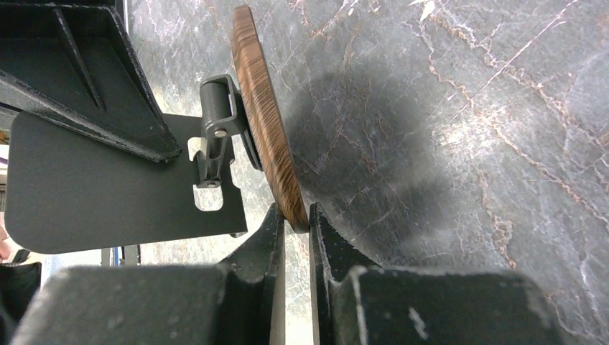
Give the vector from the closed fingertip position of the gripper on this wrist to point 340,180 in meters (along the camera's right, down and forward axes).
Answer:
(0.020, -0.013, 0.004)

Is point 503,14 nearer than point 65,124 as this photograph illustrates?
Yes

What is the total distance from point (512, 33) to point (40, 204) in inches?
7.30

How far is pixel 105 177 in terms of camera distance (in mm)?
134

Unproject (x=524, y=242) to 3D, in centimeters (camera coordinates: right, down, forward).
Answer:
(7.2, 2.3, 10.0)

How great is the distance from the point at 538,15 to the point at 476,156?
0.050 meters

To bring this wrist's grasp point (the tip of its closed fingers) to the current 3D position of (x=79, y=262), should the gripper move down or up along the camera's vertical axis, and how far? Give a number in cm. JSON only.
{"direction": "down", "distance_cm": 12.2}

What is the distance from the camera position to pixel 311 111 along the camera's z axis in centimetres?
17.2

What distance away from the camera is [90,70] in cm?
14.5

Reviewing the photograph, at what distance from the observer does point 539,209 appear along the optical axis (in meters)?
0.099

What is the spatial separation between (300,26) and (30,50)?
13.2 centimetres

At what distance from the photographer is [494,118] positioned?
0.110 m

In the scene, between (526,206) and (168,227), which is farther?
(168,227)

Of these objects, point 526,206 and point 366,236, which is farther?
point 366,236

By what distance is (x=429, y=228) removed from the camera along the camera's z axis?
12.2 cm

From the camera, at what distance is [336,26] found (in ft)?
0.541

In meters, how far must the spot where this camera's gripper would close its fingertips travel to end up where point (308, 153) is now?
0.035

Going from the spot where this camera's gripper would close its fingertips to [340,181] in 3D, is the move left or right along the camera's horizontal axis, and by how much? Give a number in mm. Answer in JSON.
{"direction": "right", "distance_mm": 20}

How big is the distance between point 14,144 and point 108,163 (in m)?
0.032

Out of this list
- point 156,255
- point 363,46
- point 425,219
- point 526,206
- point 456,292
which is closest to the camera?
point 456,292

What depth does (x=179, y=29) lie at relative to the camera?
1.001 feet

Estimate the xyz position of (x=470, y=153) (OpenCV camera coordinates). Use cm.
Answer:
(6.2, -0.7, 11.4)

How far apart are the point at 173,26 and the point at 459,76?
11.79 inches

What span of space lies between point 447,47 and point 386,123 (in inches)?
1.50

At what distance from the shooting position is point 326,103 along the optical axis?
0.165m

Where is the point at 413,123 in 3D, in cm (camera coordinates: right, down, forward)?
(4.6, -2.1, 13.1)

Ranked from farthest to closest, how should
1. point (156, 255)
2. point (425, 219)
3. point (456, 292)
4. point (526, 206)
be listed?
1. point (156, 255)
2. point (425, 219)
3. point (526, 206)
4. point (456, 292)
